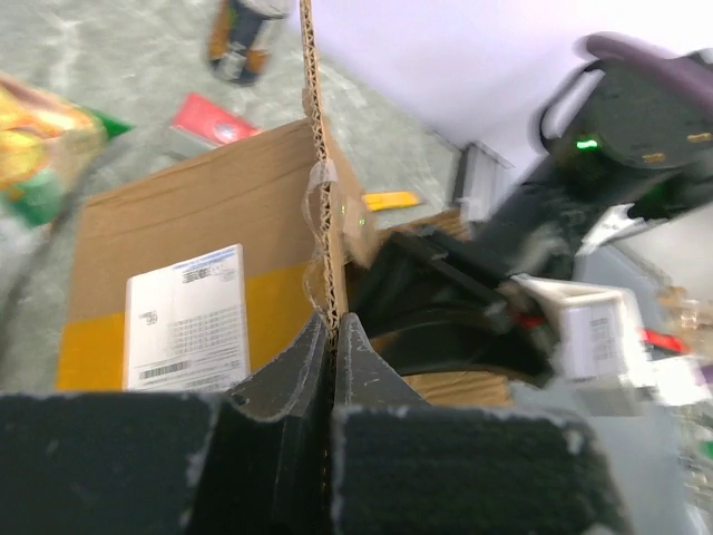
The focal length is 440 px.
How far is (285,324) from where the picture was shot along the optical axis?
190 mm

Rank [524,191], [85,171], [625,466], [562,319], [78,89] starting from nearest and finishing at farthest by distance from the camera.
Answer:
[562,319]
[524,191]
[85,171]
[78,89]
[625,466]

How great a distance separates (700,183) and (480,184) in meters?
0.497

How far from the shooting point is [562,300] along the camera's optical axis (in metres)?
0.206

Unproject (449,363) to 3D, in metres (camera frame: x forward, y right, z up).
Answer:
(0.236, 0.051, -0.051)

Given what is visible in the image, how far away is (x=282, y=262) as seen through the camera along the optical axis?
0.201m

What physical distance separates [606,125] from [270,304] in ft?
0.575

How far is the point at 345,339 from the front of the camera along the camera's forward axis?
0.373ft

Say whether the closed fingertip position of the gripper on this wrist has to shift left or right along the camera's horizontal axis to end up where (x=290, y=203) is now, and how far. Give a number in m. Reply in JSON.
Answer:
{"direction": "left", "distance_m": 0.025}

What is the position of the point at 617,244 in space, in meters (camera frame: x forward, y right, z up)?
(0.918, 0.558, 0.055)

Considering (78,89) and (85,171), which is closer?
(85,171)

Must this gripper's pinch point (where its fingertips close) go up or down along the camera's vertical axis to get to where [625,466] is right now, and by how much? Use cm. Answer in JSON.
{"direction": "down", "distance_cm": 26.6}

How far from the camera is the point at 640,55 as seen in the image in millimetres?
204

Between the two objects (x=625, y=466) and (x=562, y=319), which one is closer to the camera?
(x=562, y=319)

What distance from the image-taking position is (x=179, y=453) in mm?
31

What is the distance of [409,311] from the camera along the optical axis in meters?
0.246

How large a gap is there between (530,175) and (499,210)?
0.030 metres

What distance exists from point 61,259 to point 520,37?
0.649 m

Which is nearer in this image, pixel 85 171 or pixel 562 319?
pixel 562 319

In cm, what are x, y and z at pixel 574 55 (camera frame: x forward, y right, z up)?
(63.4, 32.2, 31.6)

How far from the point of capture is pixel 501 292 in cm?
21.6

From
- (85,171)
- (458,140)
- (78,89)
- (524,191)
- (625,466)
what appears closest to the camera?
(524,191)

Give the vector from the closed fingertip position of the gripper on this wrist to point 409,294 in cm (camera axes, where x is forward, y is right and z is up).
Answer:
(10.3, 3.7, 0.4)

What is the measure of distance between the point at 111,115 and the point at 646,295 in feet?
3.222

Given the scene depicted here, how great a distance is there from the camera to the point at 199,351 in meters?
0.200

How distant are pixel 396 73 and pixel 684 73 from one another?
0.582 m

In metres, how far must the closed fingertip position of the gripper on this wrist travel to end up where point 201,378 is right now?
0.083
